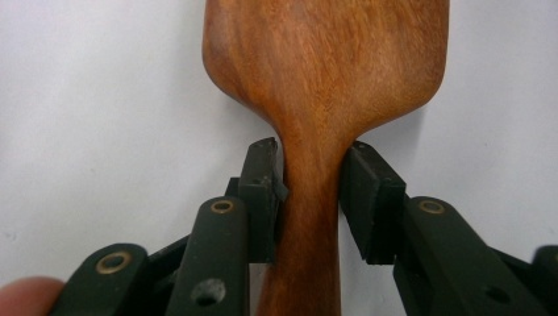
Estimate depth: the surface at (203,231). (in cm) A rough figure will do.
6 centimetres
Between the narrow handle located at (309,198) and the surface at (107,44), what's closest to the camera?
the narrow handle located at (309,198)
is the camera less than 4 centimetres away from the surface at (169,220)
no
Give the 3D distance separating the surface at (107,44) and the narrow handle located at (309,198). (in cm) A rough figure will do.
12 centimetres
